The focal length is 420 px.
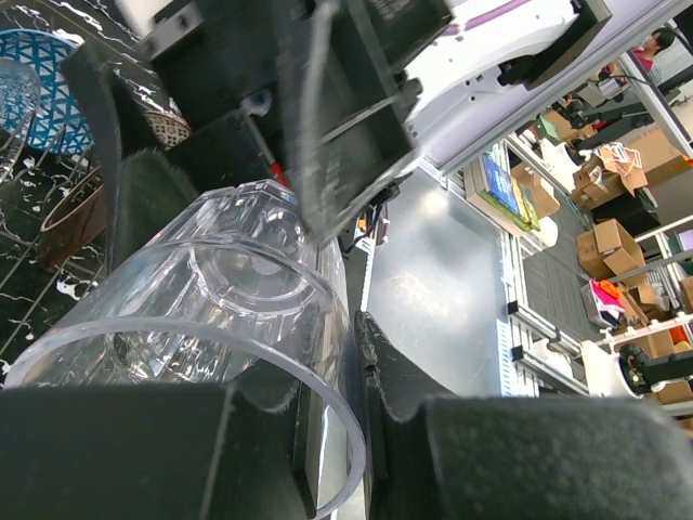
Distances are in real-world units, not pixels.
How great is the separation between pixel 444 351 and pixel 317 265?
65.7 cm

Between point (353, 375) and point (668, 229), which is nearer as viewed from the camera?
point (353, 375)

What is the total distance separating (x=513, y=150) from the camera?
135.6cm

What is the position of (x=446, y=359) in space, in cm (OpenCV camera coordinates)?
(17.1, 16.5, 73.0)

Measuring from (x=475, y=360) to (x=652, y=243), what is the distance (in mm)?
3919

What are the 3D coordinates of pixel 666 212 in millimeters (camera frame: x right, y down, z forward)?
(2964, -476, 3885)

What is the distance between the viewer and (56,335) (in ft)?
0.272

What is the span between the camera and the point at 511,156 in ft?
4.532

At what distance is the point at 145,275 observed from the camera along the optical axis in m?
0.097

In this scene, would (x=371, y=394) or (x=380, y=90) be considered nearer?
(x=371, y=394)

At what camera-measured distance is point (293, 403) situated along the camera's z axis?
0.069 metres

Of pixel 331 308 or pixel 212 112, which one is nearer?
pixel 331 308

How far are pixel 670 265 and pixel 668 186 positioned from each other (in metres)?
0.933

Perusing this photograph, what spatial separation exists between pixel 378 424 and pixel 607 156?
4455mm

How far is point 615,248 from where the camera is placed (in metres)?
3.417

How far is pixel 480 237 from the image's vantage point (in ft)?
3.230

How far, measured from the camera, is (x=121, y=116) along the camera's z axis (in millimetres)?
172

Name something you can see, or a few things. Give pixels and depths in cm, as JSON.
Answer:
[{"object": "blue patterned bowl", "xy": [42, 60], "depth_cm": 38.3}]
